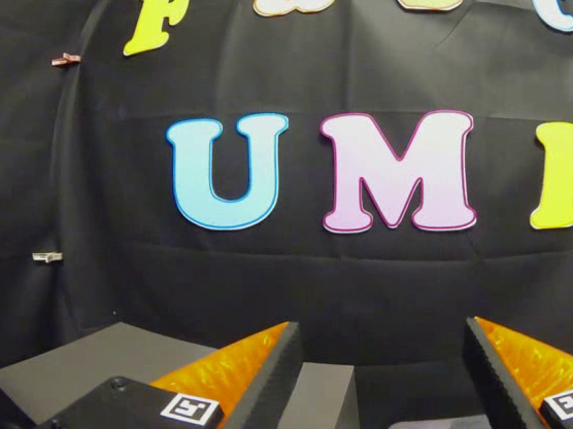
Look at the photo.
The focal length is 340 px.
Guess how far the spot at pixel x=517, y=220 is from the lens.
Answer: The spot at pixel x=517, y=220 has a depth from the camera of 625 mm.
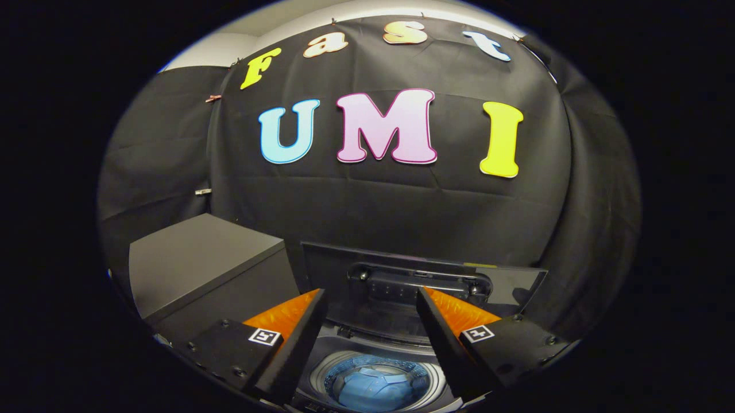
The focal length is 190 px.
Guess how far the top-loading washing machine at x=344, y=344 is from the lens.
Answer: The top-loading washing machine at x=344, y=344 has a depth from the camera of 291 mm.
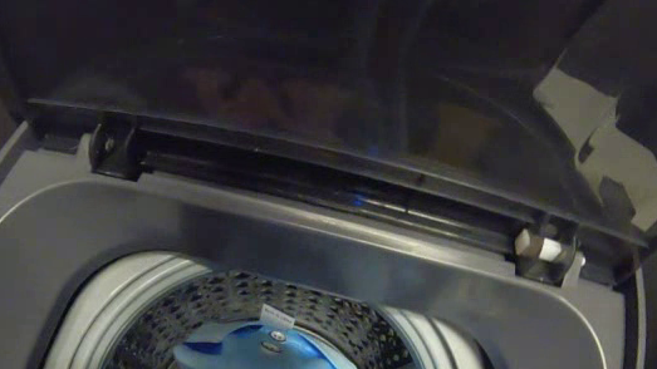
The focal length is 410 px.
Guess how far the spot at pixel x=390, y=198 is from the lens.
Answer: The spot at pixel x=390, y=198 has a depth from the camera of 203 mm.
